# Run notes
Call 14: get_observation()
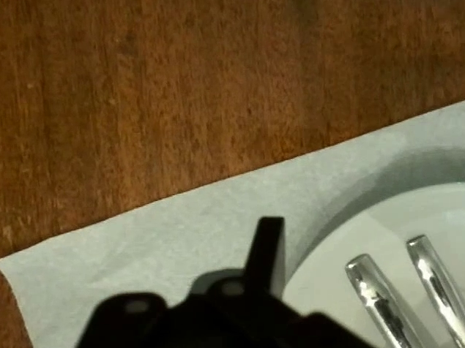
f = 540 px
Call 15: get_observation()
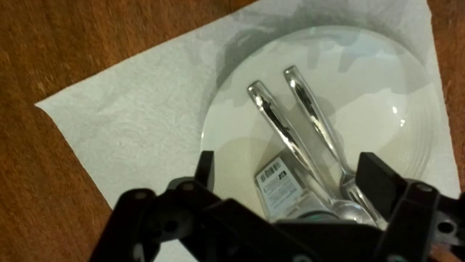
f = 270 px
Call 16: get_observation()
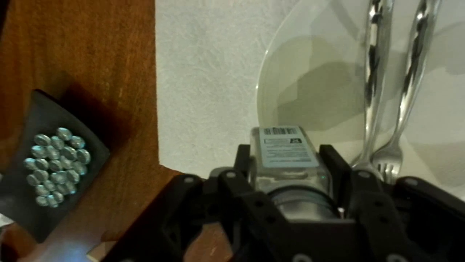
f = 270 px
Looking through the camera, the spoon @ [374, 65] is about 0.216 m away.
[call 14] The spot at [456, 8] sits 0.277 m from the camera.
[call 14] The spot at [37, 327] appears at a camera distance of 0.314 m.
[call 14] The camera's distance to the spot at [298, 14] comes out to 0.288 m.
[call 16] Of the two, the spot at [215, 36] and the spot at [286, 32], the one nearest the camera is the spot at [286, 32].
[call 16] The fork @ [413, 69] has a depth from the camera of 0.212 m.
